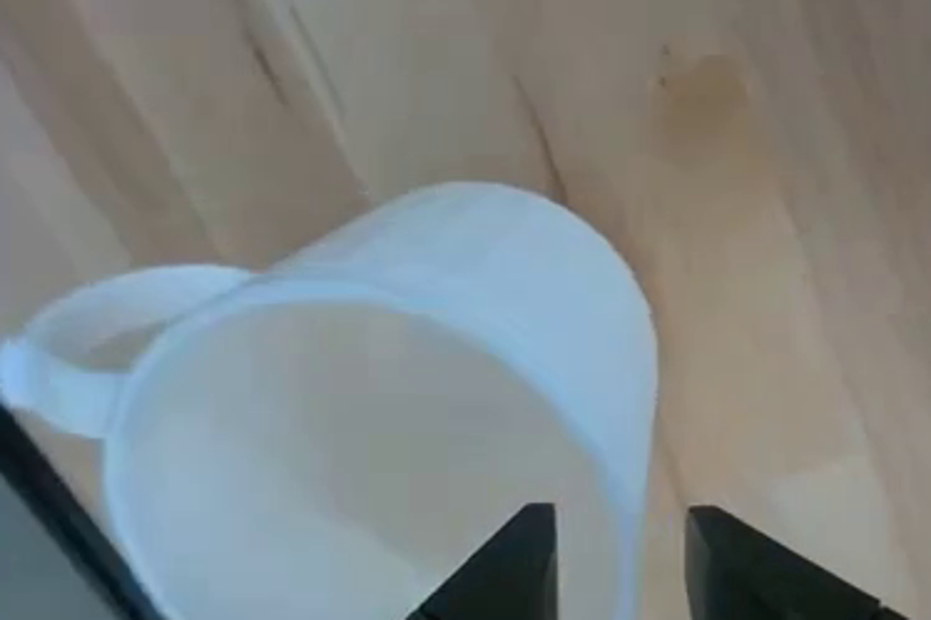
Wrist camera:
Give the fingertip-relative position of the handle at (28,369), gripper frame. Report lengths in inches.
Move 4.0 inches left, 0.5 inches up and 1.3 inches forward.

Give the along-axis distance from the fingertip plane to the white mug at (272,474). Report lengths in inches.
The white mug at (272,474): 1.6 inches.

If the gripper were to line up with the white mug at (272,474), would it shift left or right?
For the white mug at (272,474), it's left.

